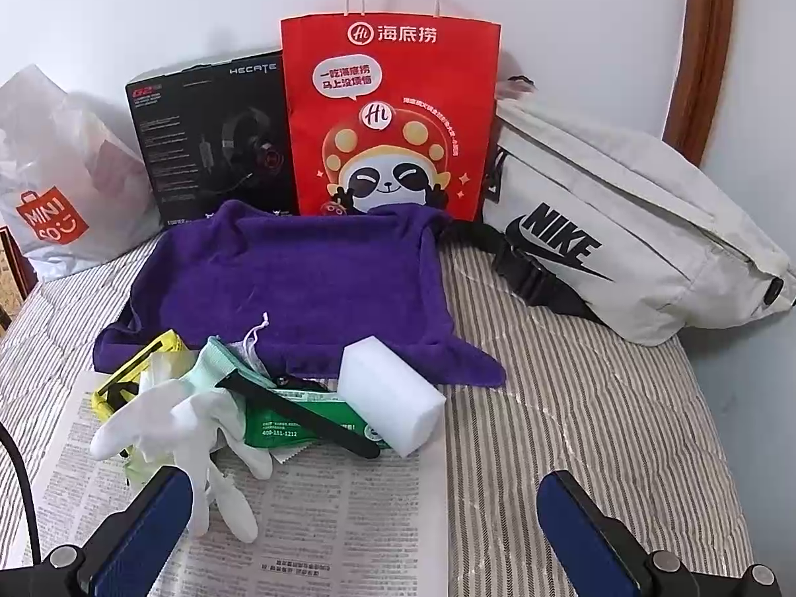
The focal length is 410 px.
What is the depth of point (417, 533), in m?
0.26
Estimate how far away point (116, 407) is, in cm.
30.1
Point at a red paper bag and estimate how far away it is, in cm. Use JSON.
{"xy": [391, 104], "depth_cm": 38.3}
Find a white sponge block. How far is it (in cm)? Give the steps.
Location: (398, 405)
Edges: (343, 354), (430, 433)
Size in the image = √((430 - 343)² + (433 - 354)²) = 118 px
Physical size ≈ 8.8 cm
Distance from the camera = focal length × physical size / size in the image = 410 × 8.8 / 118 = 30.6 cm
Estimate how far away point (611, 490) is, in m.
0.28
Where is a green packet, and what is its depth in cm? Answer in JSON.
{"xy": [266, 428], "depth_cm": 30.2}
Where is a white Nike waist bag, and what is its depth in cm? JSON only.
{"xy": [615, 214], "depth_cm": 32.6}
